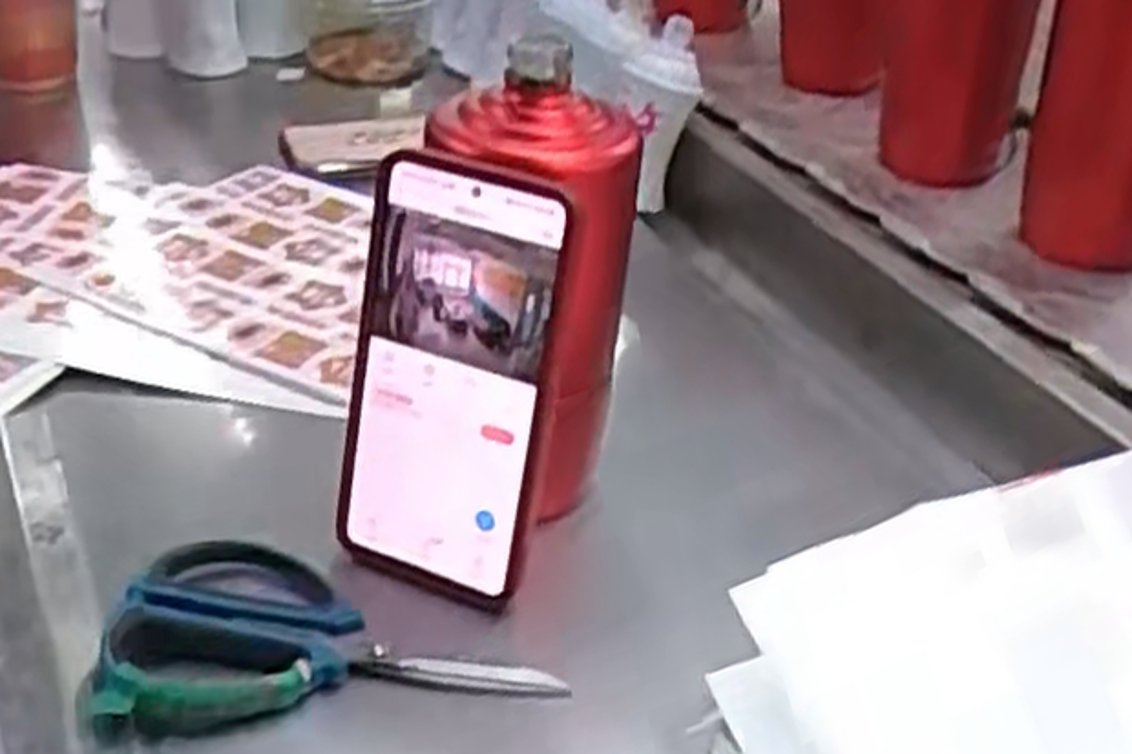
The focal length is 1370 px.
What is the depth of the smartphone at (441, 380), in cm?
52.3
